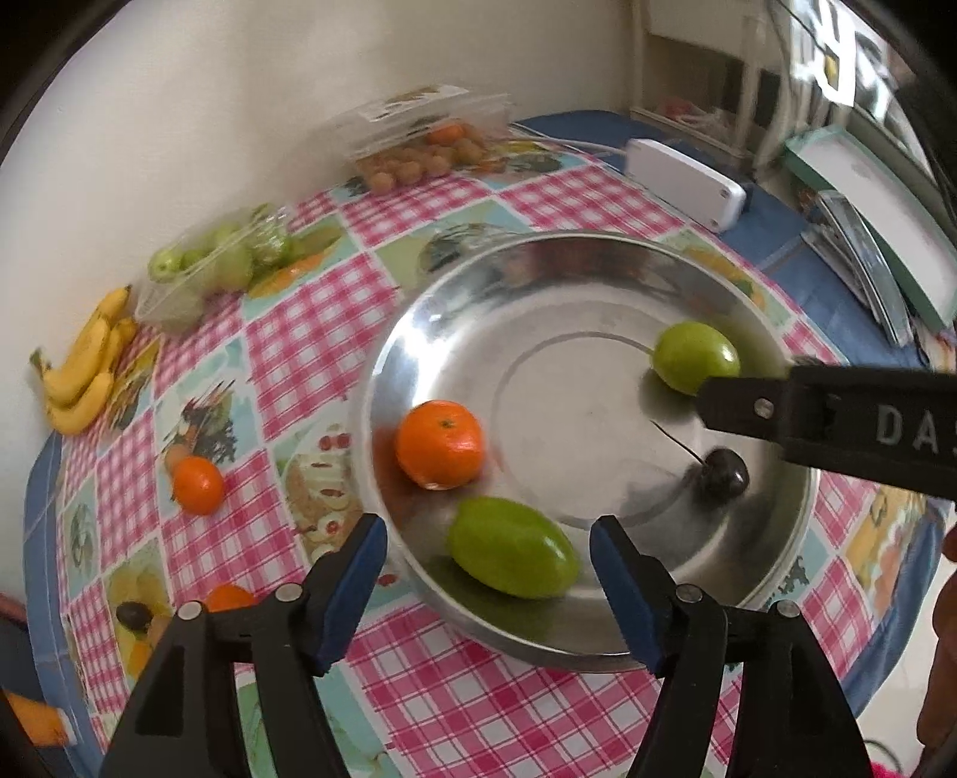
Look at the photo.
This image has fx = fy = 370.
### Test: the orange mandarin width greater than 6 cm? (Y/N)
N

### The orange mandarin at pixel column 440, row 443 from the dark cherry at pixel column 725, row 471, distance? Report lengths in centimeters. Tell me briefly.
It's about 13.0 cm.

### Now determine: the dark cherry or the steel plate, which is farther from the camera? Tell me briefly.
It's the steel plate.

### I'd like to know which is nearer the camera: the white box or the orange mandarin. Tell me briefly.
The orange mandarin, I think.

